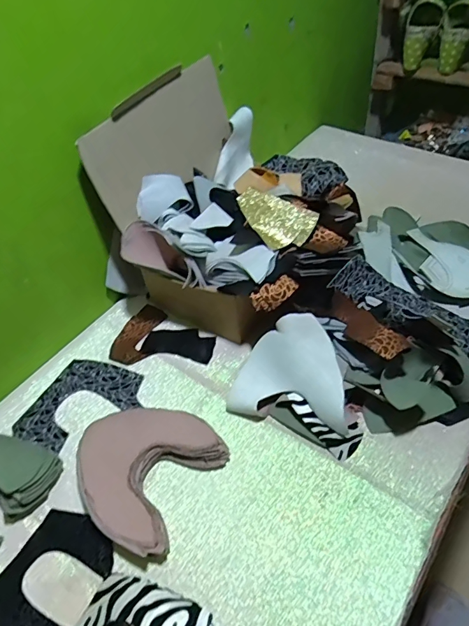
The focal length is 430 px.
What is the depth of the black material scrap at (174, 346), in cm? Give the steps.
Opposite edges: (144, 339), (213, 349)
True size ≈ 11.6 cm
Size in the image = √((213 - 144)² + (349 - 339)²) = 70 px
Depth = focal length × true size / size in the image = 430 × 11.6 / 70 = 71.3 cm
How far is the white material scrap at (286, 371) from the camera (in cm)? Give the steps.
Opposite edges: (281, 317), (344, 435)
True size ≈ 18.9 cm
Size in the image = √((344 - 281)² + (435 - 317)²) = 134 px
Depth = focal length × true size / size in the image = 430 × 18.9 / 134 = 60.6 cm
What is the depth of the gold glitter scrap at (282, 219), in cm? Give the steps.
Opposite edges: (236, 199), (313, 230)
True size ≈ 12.8 cm
Size in the image = √((313 - 236)² + (230 - 199)²) = 83 px
Depth = focal length × true size / size in the image = 430 × 12.8 / 83 = 66.3 cm
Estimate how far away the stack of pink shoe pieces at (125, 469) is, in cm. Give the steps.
Opposite edges: (191, 414), (109, 539)
True size ≈ 19.8 cm
Size in the image = √((191 - 109)² + (539 - 414)²) = 149 px
Depth = focal length × true size / size in the image = 430 × 19.8 / 149 = 57.1 cm
